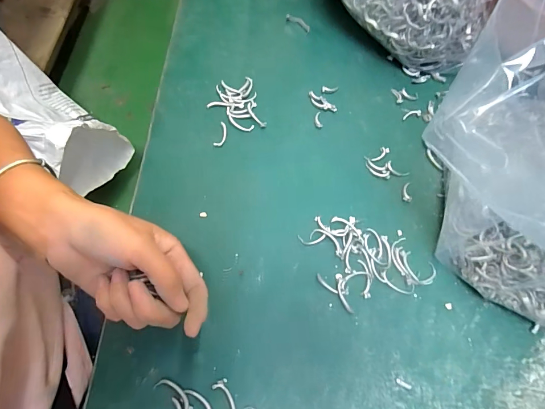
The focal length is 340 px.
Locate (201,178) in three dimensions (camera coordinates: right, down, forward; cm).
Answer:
(-7.1, -2.7, 33.3)

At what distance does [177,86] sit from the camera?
36.5cm

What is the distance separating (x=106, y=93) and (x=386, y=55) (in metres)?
1.084

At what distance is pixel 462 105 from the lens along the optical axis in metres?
0.217

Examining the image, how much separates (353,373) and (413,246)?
0.123 metres

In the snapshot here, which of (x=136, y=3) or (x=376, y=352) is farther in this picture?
(x=136, y=3)

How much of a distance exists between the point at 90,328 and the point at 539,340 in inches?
16.44

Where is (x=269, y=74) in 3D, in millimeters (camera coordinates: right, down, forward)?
(-4, -147, 381)

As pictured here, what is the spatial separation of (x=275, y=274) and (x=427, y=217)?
158mm

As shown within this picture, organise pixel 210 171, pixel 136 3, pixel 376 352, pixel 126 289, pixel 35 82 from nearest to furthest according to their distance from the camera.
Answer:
pixel 126 289
pixel 376 352
pixel 210 171
pixel 35 82
pixel 136 3

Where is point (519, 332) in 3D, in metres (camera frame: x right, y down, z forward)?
(0.207, 0.108, 0.322)

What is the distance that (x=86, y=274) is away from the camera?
0.232 metres

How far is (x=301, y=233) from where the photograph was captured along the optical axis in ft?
1.061

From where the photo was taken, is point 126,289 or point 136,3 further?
point 136,3

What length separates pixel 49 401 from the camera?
11.52 inches

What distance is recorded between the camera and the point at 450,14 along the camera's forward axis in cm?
35.1

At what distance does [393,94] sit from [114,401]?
0.396 m

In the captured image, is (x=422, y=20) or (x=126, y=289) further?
(x=422, y=20)

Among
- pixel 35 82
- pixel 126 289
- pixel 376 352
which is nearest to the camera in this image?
pixel 126 289

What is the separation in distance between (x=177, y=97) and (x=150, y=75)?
3.261ft

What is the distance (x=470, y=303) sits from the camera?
32.5cm

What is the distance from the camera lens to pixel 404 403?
291mm

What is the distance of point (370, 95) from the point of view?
389mm
